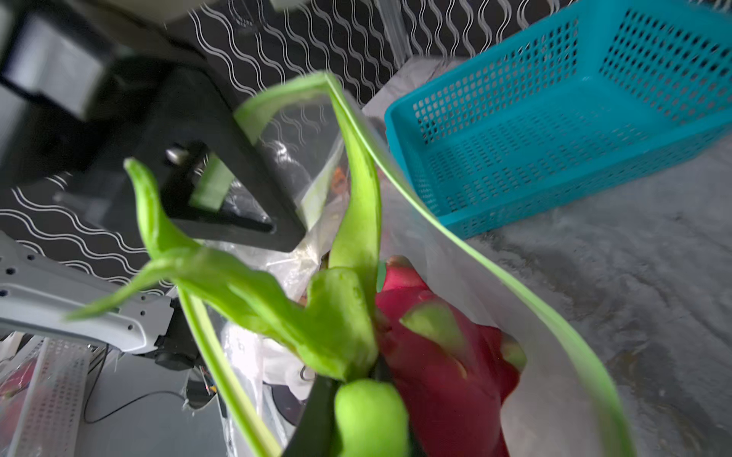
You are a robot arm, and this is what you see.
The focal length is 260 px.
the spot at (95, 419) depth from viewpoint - 53 centimeters
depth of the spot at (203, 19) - 49 centimeters
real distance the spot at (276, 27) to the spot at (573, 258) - 68 centimeters
